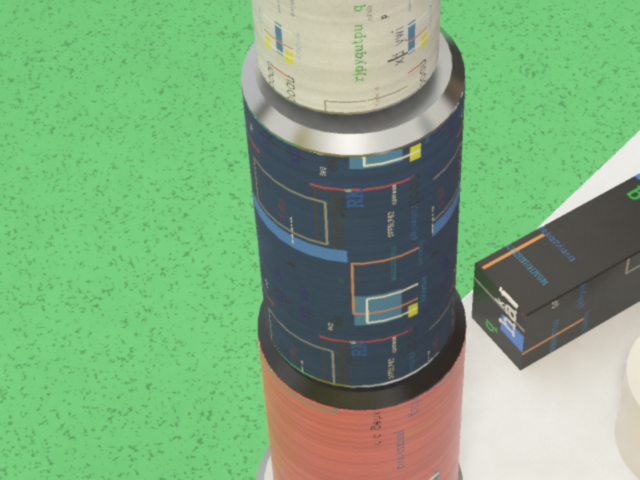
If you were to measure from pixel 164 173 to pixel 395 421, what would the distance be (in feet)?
4.16

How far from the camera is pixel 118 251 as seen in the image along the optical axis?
5.628ft

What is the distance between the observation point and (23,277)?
66.80 inches

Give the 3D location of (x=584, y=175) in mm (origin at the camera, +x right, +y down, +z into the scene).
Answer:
(295, -72, 1763)

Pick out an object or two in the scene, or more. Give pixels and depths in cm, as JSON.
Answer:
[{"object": "can", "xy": [358, 225], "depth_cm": 46.8}]

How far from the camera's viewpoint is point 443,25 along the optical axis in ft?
6.33

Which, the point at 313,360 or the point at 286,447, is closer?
the point at 313,360

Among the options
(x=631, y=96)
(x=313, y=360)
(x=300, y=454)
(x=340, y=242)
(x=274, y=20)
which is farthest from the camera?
(x=631, y=96)

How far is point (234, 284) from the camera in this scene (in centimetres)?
168.0

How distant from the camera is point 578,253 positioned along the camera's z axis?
705 mm

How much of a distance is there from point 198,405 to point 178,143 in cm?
36.5

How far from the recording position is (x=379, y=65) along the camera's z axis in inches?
16.97

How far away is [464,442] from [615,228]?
0.12 m

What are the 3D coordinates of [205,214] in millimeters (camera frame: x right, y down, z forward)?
(-126, -28, 1745)

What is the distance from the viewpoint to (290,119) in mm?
449

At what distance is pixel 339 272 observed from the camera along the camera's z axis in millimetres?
485

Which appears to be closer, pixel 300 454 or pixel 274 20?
pixel 274 20

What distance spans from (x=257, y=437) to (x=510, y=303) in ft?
2.92
